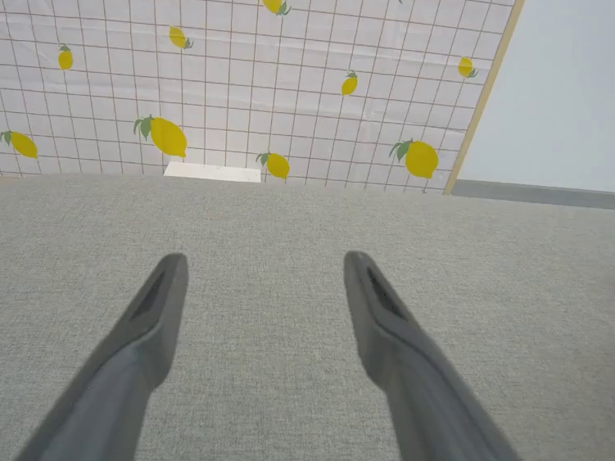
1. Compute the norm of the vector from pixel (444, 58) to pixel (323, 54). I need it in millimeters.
Roughly 231 mm in a straight line.
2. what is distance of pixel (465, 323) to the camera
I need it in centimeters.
I'd say 28.1 cm.
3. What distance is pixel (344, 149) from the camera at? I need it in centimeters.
That's 90.0 cm.
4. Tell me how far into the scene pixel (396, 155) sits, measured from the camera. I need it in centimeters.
Estimated at 91.9 cm.
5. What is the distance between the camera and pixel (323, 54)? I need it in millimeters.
Somewhere near 786 mm.
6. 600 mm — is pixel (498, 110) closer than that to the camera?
no
